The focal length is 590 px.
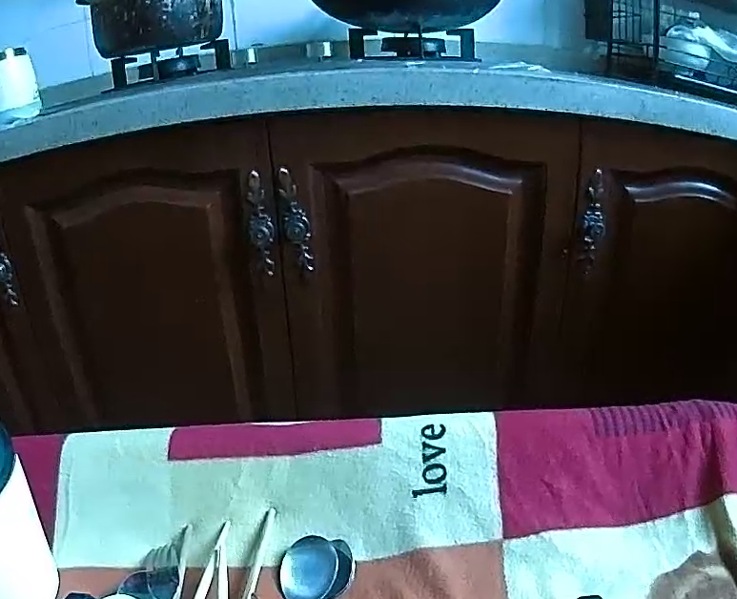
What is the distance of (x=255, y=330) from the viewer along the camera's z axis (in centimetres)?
83.4

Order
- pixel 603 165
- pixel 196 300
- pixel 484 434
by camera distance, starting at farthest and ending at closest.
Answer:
pixel 196 300 > pixel 603 165 > pixel 484 434

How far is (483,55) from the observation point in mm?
1211

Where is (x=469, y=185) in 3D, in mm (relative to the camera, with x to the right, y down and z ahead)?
(132, -153, 760)

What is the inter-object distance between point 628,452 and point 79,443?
43.5 centimetres

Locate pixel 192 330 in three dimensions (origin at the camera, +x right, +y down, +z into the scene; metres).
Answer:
(-0.255, 0.040, 0.830)

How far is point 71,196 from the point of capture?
2.393 feet

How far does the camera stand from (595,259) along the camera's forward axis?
2.648 feet

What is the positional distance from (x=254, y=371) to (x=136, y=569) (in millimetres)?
504

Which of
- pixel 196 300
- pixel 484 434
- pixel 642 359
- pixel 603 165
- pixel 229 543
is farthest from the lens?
pixel 642 359

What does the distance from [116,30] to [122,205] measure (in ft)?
1.04

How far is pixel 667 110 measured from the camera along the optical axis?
69.5 cm

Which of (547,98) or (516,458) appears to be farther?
(547,98)

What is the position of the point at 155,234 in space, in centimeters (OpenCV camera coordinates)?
(-28.3, -9.8, 76.4)

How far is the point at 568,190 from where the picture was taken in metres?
0.76

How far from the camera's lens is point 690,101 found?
2.264 feet

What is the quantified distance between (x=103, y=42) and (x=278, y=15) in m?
0.44

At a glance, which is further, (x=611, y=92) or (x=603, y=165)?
(x=603, y=165)

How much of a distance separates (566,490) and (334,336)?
49.4 cm

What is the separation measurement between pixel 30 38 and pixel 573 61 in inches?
47.48

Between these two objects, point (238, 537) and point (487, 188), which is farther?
point (487, 188)

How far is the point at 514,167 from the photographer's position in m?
0.75

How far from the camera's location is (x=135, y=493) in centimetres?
40.0
